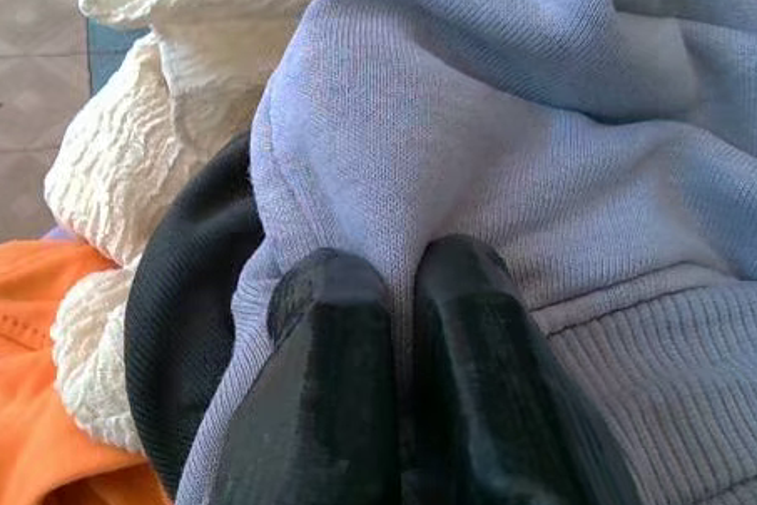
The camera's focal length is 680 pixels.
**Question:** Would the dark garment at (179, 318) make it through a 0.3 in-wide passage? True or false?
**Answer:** false

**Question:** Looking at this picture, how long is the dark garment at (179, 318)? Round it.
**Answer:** 2 in

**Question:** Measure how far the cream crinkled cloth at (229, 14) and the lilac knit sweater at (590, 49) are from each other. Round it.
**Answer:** 3 in

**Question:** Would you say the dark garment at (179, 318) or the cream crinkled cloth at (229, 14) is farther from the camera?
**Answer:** the cream crinkled cloth

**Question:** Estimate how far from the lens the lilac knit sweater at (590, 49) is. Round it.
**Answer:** 4 in

